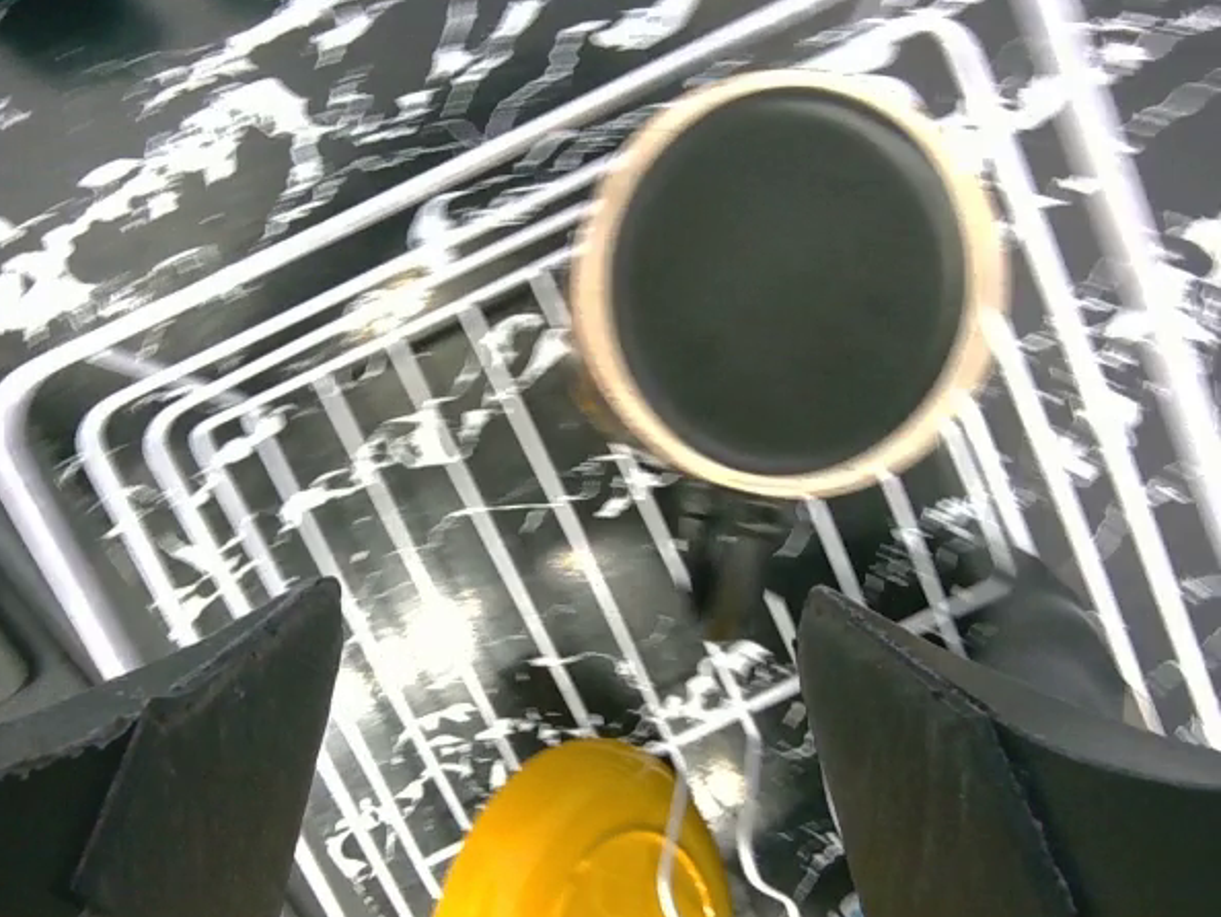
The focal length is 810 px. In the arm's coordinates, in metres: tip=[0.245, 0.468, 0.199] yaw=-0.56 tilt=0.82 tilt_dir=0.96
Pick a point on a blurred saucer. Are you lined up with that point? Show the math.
Blurred saucer: at (790, 280)
Going straight down, the gripper lands at: (541, 518)
Error right in the picture ≈ 0.059 m
Error up in the picture ≈ 0.069 m
Picture right, in the arm's axes = (cos(yaw), sin(yaw)) = (cos(-0.56), sin(-0.56)) = (0.847, -0.531)
Picture up, in the arm's axes = (-sin(yaw), cos(yaw)) = (0.531, 0.847)
Move = error right * picture right + error up * picture up = 0.059 * (0.847, -0.531) + 0.069 * (0.531, 0.847) = (0.087, 0.027) m
New position = tip + move = (0.245, 0.468) + (0.087, 0.027) = (0.332, 0.495) m
Length of the move = sqrt(0.087^2 + 0.027^2) = 0.091 m
Lined up (within 0.02 m)? 0.091 >= 0.02, so no
